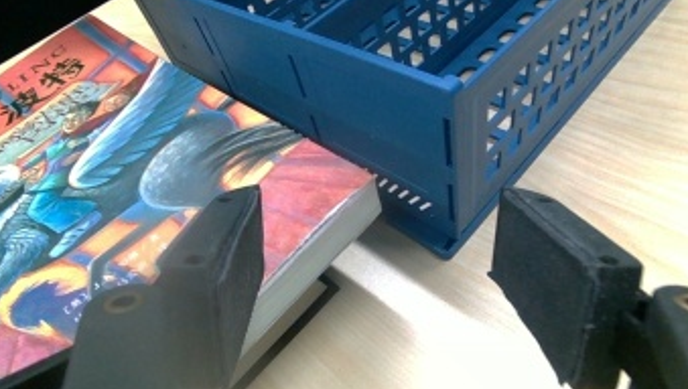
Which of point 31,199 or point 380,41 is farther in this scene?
point 380,41

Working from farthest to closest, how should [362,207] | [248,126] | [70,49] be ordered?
[70,49] → [248,126] → [362,207]

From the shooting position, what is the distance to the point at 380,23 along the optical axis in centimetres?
22.8

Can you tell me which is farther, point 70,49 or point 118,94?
point 70,49

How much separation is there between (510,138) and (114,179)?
17.4 cm

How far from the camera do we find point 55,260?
163 mm

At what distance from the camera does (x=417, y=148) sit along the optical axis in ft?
0.575

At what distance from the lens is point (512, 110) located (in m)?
0.185

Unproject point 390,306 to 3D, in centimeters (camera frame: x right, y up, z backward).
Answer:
(2.1, -5.1, -20.0)

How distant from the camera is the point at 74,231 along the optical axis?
17.0cm

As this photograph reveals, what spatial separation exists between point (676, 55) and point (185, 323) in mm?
309

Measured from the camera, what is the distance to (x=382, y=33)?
0.232 meters

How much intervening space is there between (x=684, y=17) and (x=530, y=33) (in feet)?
0.641

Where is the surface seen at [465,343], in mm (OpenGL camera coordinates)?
(50, -62, -183)

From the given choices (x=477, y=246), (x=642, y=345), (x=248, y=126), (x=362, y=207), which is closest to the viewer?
(x=642, y=345)

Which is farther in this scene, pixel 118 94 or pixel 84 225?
pixel 118 94

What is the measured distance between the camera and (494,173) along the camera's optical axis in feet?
0.671

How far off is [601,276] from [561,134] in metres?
0.194

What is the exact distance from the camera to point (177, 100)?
20.8 centimetres

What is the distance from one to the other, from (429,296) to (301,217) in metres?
0.082

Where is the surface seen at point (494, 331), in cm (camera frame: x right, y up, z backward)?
(6.2, -5.7, -18.3)

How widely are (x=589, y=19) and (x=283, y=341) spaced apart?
20.3 centimetres

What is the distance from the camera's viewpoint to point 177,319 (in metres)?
0.068
